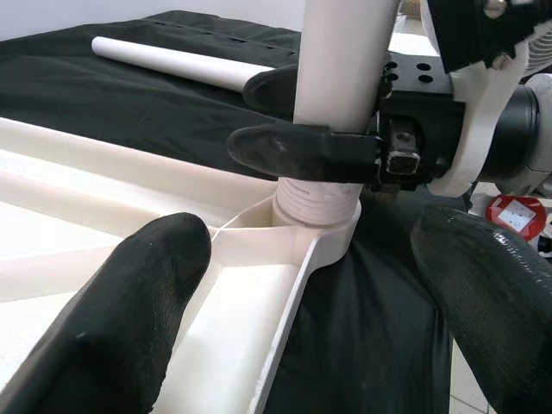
**From the viewpoint of this shot, is the spot at x=176, y=312 under 10 cm away? Reply YES or NO.**
YES.

**distance the spot at x=176, y=262 and the spot at x=199, y=257**
1.3 cm.

**which one is more distant the spot at x=176, y=262 or the spot at x=237, y=66**
The spot at x=237, y=66.

**I'm trying to figure out if the spot at x=252, y=140 or the spot at x=199, y=257 is closer to the camera. Which?**
The spot at x=199, y=257.

